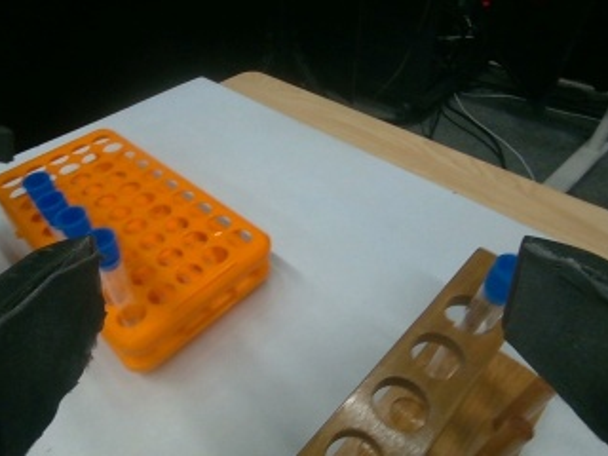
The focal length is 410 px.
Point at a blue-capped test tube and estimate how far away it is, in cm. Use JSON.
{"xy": [113, 270], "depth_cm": 21.4}
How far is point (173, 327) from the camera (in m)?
0.254
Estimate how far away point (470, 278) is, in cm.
21.1
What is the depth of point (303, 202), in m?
0.393
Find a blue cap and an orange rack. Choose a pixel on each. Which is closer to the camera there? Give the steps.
Blue cap: at (502, 270), depth ≈ 16.4 cm
Orange rack: at (194, 249), depth ≈ 28.8 cm
Comparison: 16.4 < 28.8
Answer: blue cap
